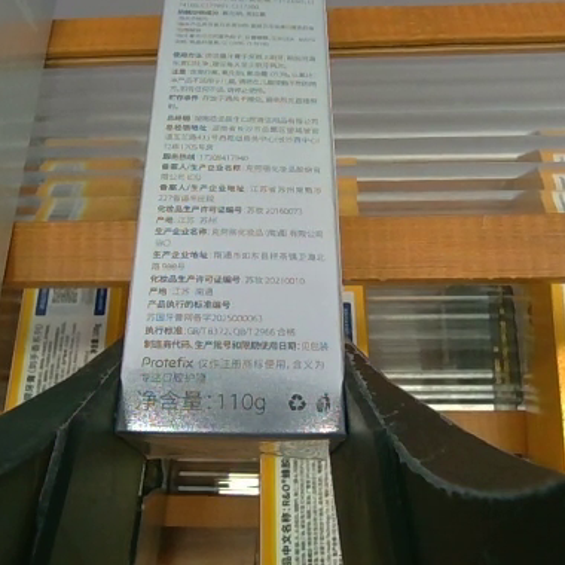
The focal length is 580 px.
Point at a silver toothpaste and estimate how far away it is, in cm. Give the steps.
Position in the image: (240, 185)
Edges: (146, 163), (333, 163)
Size in the image = 333 - 146 = 187 px
Real size ≈ 4.3 cm
Distance = focal length × real size / size in the image = 580 × 4.3 / 187 = 13.3 cm
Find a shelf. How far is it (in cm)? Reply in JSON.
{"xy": [455, 244], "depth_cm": 16.9}
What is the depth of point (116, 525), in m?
0.107
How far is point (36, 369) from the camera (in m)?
0.257
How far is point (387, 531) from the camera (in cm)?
6.9
